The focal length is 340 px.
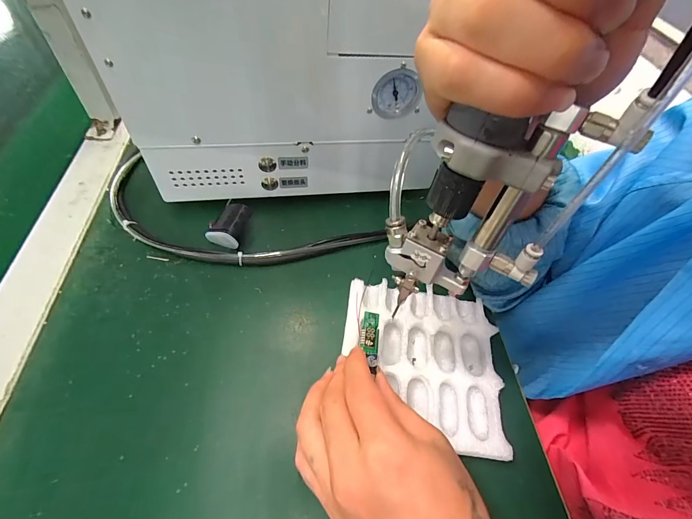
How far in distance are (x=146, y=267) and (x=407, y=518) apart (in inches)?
11.75

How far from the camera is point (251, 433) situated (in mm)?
249

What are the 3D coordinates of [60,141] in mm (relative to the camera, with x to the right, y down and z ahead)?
(-377, -156, 442)

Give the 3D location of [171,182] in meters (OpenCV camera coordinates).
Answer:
(-0.174, -0.077, 0.335)

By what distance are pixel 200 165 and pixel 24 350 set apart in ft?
0.683

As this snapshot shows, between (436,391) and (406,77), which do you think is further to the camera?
(406,77)

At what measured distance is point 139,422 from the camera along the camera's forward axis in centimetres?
24.6

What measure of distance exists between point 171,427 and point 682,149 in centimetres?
39.2

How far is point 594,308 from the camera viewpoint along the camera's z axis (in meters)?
0.253

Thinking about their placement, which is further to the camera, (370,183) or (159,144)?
(370,183)

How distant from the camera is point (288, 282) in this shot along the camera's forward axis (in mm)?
326

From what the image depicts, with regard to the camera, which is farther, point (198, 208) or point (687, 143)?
point (198, 208)

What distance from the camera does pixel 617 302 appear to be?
0.238 meters

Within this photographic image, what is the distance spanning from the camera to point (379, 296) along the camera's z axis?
308mm

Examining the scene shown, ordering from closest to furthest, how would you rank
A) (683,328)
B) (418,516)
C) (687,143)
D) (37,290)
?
(418,516), (683,328), (687,143), (37,290)

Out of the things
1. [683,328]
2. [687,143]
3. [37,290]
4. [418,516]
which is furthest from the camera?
[37,290]

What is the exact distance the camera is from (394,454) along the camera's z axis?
6.46 inches

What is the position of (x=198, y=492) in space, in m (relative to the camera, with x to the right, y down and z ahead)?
(-0.099, 0.156, 0.224)

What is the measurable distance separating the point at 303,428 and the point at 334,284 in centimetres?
14.5

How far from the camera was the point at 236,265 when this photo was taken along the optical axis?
0.331 meters

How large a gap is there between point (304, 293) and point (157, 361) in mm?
133

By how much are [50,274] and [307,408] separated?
0.270 metres

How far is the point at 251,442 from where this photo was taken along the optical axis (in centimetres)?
24.5
